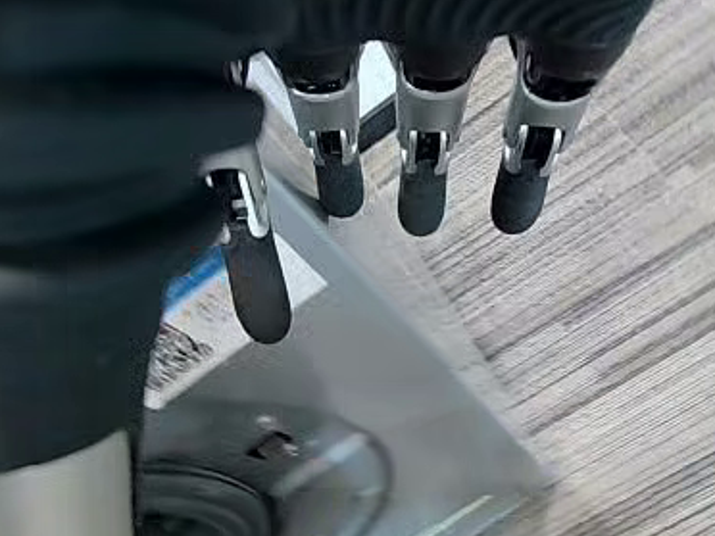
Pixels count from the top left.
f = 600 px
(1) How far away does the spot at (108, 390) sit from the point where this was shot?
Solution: About 2.9 in.
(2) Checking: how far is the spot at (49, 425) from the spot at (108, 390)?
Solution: About 0.3 in.
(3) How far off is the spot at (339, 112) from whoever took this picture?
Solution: About 5.9 in.
